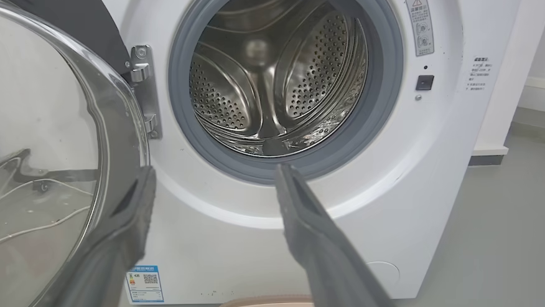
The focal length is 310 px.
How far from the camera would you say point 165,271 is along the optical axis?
1.887ft

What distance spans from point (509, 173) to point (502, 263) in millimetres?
530

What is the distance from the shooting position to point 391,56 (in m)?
0.463

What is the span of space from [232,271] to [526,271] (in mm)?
732

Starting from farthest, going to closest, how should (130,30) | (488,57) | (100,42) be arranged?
(488,57) → (130,30) → (100,42)

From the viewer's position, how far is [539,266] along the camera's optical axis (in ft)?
2.730

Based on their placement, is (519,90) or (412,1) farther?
(519,90)

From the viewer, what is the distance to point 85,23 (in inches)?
11.21

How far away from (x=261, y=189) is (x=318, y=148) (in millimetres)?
120

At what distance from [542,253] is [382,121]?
28.10 inches

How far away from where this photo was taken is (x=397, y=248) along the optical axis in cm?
61.7

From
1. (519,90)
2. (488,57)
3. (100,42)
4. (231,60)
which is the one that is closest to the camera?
(100,42)

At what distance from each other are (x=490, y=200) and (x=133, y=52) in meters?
1.152

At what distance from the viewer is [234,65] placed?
0.790m

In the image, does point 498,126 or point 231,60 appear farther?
point 498,126

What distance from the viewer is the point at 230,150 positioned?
523 mm

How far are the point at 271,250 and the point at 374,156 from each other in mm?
246

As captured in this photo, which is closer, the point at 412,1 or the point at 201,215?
the point at 412,1

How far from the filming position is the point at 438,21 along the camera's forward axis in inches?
17.74

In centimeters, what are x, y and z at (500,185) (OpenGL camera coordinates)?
(77.9, -11.0, -116.8)

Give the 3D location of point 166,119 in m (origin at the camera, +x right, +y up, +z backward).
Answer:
(-0.165, 0.052, -0.455)

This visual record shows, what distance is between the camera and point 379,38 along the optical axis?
1.478 ft

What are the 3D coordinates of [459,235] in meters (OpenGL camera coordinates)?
(0.513, -0.229, -0.928)
